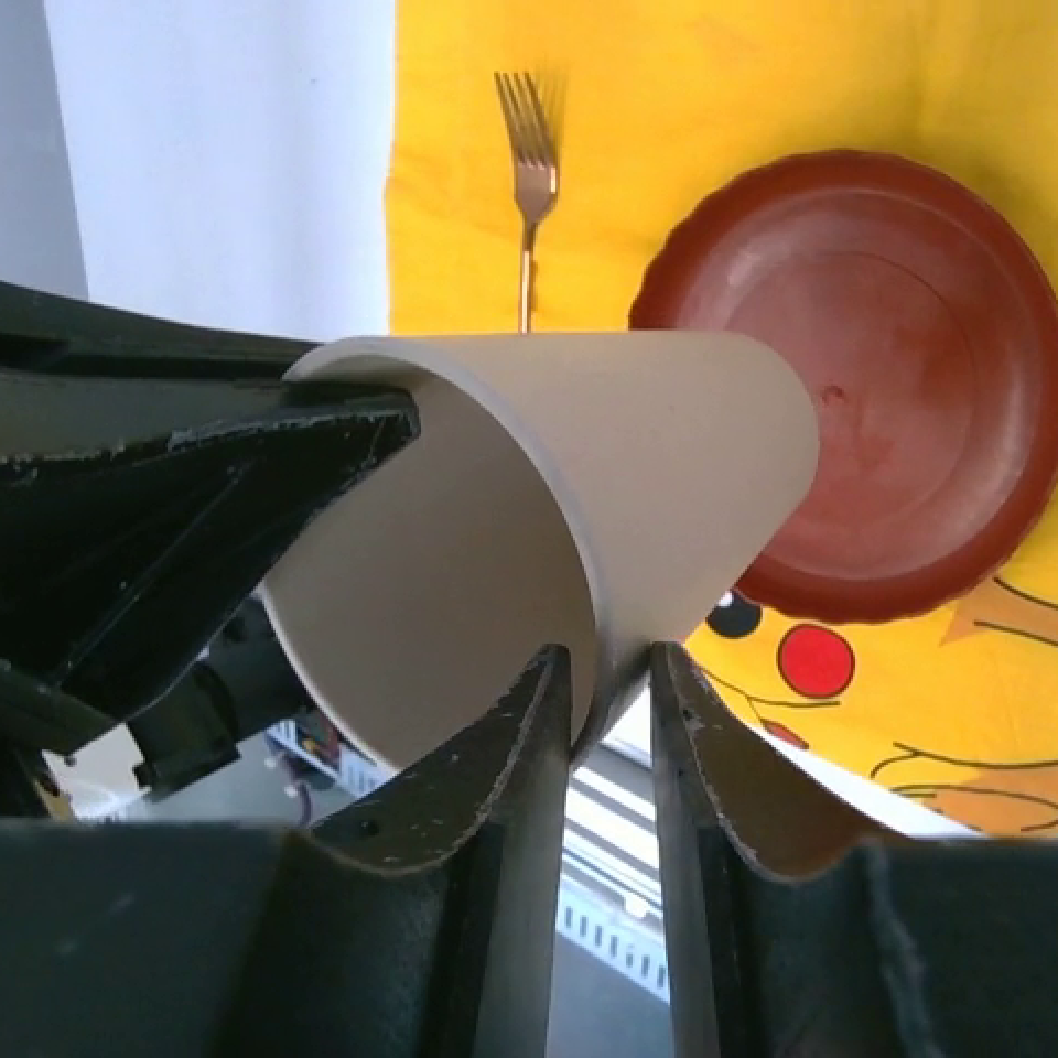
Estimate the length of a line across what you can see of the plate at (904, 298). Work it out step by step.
Real span ≈ 16.9 cm
Edges: (781, 161), (959, 593)
Span in pixels = sqrt((959 - 781)^2 + (593 - 161)^2) = 467 px
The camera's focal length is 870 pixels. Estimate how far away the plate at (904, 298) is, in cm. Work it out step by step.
Distance = focal length * real span / span in pixels = 870 * 16.9 / 467 = 31.5 cm
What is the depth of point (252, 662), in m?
0.567
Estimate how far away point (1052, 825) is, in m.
0.335
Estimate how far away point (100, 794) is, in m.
0.454
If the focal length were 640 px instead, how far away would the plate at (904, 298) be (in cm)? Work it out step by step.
Distance = focal length * real span / span in pixels = 640 * 16.9 / 467 = 23.2 cm
